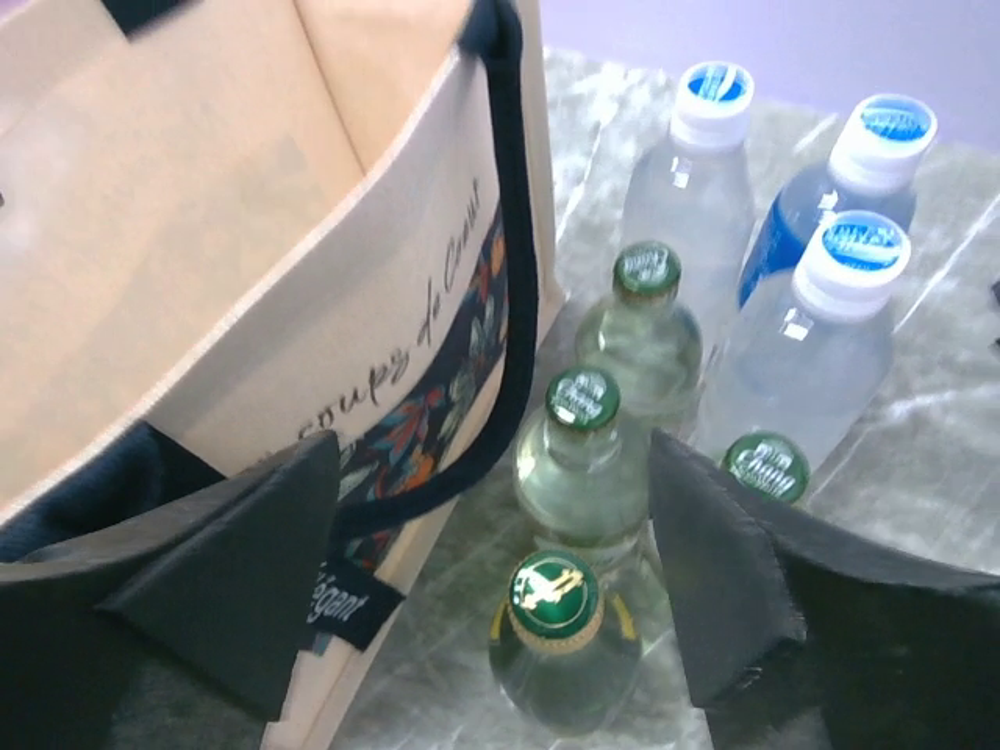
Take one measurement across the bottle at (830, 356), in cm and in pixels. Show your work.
Actual span ≈ 5.7 cm
Edge pixels: (746, 306), (879, 386)
Span in the image = √((879 - 746)² + (386 - 306)²) = 155 px
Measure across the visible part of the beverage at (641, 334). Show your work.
Actual span ≈ 5.6 cm
Edge pixels: (581, 328), (700, 341)
Span in the image = √((700 - 581)² + (341 - 328)²) = 120 px
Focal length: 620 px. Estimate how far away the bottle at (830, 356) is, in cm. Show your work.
Depth = focal length · actual span / span in the image = 620 · 5.7 / 155 = 22.8 cm
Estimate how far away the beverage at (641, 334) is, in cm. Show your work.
Depth = focal length · actual span / span in the image = 620 · 5.6 / 120 = 28.9 cm
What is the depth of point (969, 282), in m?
0.430
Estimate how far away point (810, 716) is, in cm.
7.0
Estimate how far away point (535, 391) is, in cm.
42.0
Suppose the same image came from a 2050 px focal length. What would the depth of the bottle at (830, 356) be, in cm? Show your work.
Depth = focal length · actual span / span in the image = 2050 · 5.7 / 155 = 75.4 cm
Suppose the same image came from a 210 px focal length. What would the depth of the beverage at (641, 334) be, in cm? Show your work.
Depth = focal length · actual span / span in the image = 210 · 5.6 / 120 = 9.8 cm
